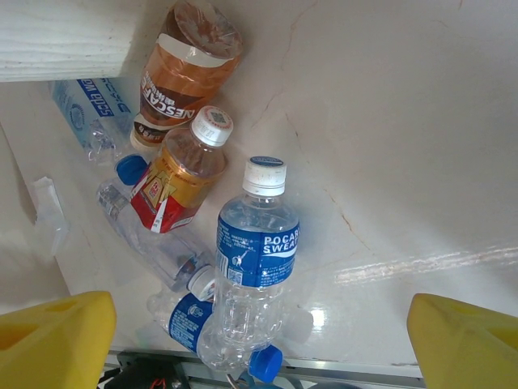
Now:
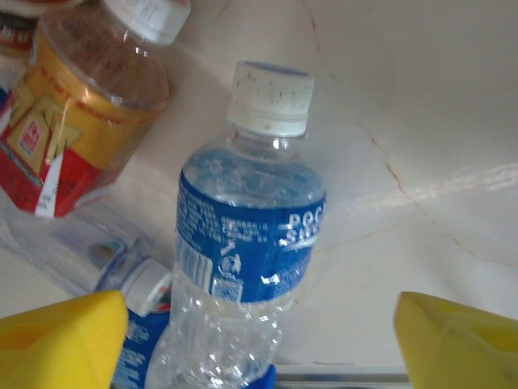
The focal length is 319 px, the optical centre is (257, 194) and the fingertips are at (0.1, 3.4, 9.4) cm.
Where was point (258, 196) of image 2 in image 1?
[251, 225]
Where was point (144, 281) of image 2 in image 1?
[203, 278]
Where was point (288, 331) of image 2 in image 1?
[294, 328]
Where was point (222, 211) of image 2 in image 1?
[232, 231]
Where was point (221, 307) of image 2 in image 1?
[233, 287]
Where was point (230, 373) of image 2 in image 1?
[241, 335]
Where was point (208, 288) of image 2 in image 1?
[226, 274]
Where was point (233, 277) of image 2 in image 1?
[237, 268]
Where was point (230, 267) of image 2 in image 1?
[236, 263]
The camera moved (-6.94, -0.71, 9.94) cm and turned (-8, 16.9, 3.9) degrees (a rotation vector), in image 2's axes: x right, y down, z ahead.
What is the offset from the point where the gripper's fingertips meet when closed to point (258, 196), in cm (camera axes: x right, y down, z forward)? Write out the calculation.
Same point in image 1: (251, 225)
Lens distortion: small
Corrected for the turn = (251, 225) rotated by (8, -16.9, -3.9) degrees = (154, 184)
Shift in x = 154 - 258 = -104 px
Pixels from centre = 154 - 257 = -103 px
Depth = (focal length * move right - pixels from centre * move ahead) / shift = (319 * (-6.94) - (-103) * 9.94) / (-104) = (-2213.86 - (-1023.82)) / (-104) = -1190.04 / (-104) = 11.4 cm
Right of the camera = (x - centre x) * depth / focal length = (258 - 257) * 11.4 / 319 = 0.0 cm
Down from the camera = (y - centre y) * depth / focal length = (196 - 194) * 11.4 / 319 = 0.1 cm
Offset = (right, down, depth) - fingertips = (0.0, 0.1, 11.4) - (0.1, 3.4, 9.4) = (-0.1, -3.3, 2.0) cm
If I closed now, would that point be between the fingertips? no
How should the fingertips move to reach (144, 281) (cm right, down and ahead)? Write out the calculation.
Same point in image 1: (203, 278)
Lens distortion: small
Corrected for the turn = (203, 278) rotated by (8, -16.9, -3.9) degrees = (106, 244)
Shift in x = 106 - 144 = -38 px
Pixels from centre = 106 - 257 = -151 px
Depth = (focal length * move right - pixels from centre * move ahead) / shift = (319 * (-6.94) - (-151) * 9.94) / (-38) = (-2213.86 - (-1500.94)) / (-38) = -712.92 / (-38) = 18.8 cm
Right of the camera = (x - centre x) * depth / focal length = (144 - 257) * 18.8 / 319 = -6.7 cm
Down from the camera = (y - centre y) * depth / focal length = (281 - 194) * 18.8 / 319 = 5.1 cm
Offset = (right, down, depth) - fingertips = (-6.7, 5.1, 18.8) - (0.1, 3.4, 9.4) = (-6.8, 1.7, 9.4) cm
If I closed now, would that point be between the fingertips? no
